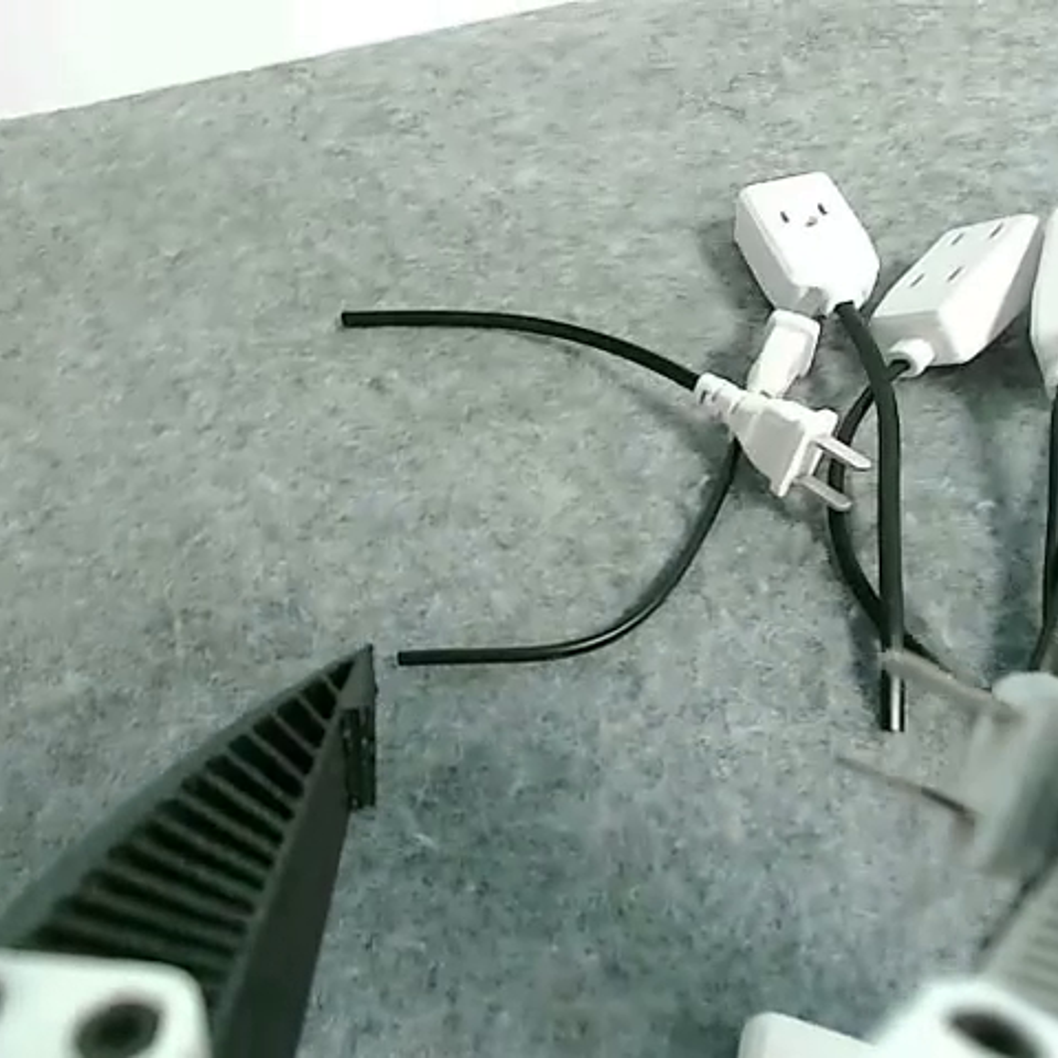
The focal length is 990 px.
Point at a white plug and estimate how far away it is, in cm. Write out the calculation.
Location: (964, 292)
Edges: (895, 360), (1037, 218)
Apparent span = √((1037 - 895)² + (360 - 218)²) = 201 px
True span ≈ 5.1 cm
Distance = focal length · true span / apparent span = 990 · 5.1 / 201 = 25.1 cm
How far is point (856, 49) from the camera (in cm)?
33.9
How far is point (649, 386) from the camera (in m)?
0.28
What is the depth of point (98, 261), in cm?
33.9
